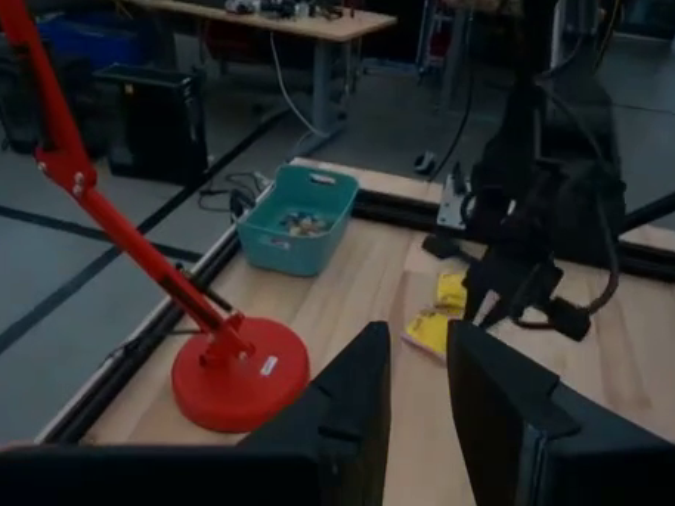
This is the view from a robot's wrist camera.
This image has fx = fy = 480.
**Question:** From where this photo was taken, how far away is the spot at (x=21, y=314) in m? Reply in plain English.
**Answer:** Close to 1.77 meters.

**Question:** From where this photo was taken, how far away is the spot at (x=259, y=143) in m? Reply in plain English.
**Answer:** Close to 3.00 meters.

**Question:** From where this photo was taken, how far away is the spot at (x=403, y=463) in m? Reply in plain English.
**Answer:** Close to 0.46 meters.

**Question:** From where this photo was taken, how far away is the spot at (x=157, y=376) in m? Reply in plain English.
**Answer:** Close to 0.54 meters.

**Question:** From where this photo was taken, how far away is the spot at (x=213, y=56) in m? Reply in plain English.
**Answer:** Close to 3.52 meters.

